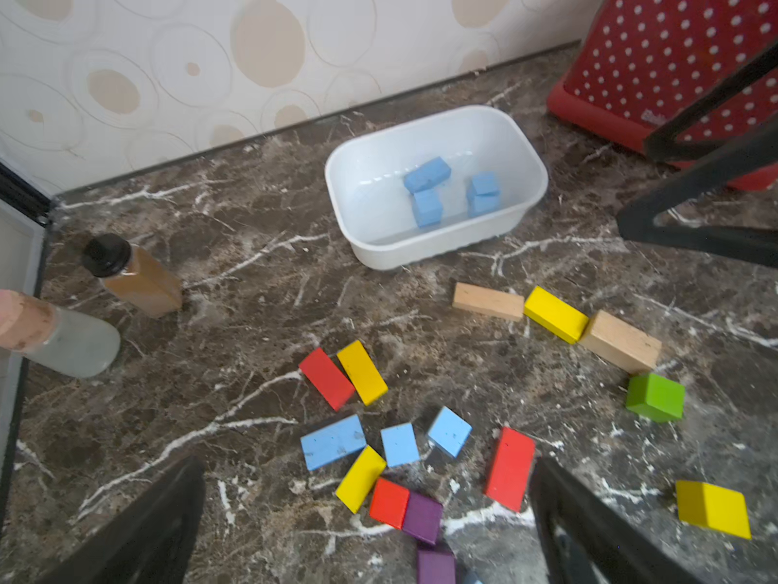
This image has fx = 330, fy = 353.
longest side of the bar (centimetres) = 6.0
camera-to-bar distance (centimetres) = 31.7
